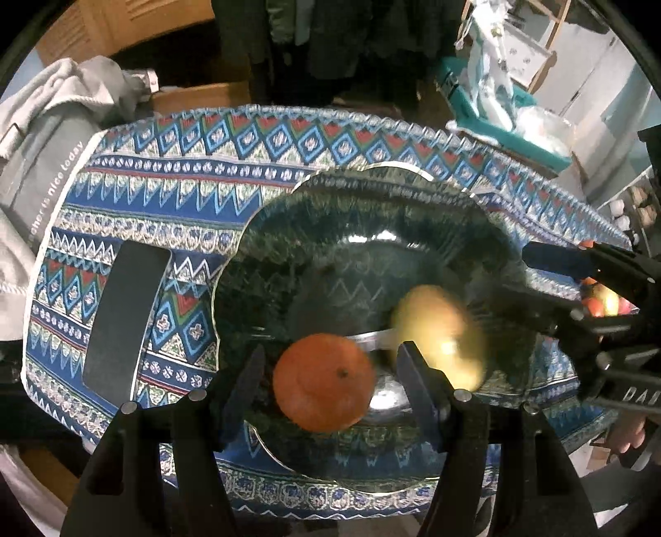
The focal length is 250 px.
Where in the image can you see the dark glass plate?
[371,215]

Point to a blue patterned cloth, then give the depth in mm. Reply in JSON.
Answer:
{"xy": [186, 198], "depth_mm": 222}

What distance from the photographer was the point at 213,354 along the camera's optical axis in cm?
18.7

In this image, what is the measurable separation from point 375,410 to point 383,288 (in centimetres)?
10.0

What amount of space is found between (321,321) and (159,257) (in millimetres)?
162

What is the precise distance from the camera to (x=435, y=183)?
189 mm

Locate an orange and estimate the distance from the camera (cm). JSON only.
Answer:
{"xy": [324, 382], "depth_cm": 13.1}

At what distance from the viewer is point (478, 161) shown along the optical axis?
0.24 m

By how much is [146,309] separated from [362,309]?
0.631ft

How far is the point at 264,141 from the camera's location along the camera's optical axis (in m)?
0.24

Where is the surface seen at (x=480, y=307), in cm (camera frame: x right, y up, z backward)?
(12.9, -2.4, -18.8)

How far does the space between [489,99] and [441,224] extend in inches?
16.58

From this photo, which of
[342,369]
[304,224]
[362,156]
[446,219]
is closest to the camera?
[342,369]

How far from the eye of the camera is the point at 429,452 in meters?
0.16

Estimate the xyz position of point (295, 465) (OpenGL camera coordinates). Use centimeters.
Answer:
(-2.1, -11.6, -12.5)

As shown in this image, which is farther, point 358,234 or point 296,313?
point 358,234

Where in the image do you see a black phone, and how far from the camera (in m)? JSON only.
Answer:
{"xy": [124, 321], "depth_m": 0.175}

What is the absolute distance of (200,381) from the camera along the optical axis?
177mm

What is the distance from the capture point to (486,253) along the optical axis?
0.18 meters

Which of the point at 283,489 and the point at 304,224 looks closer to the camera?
the point at 283,489

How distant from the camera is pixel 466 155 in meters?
0.25

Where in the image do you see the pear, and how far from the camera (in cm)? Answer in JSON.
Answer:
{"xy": [440, 338], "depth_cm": 14.1}
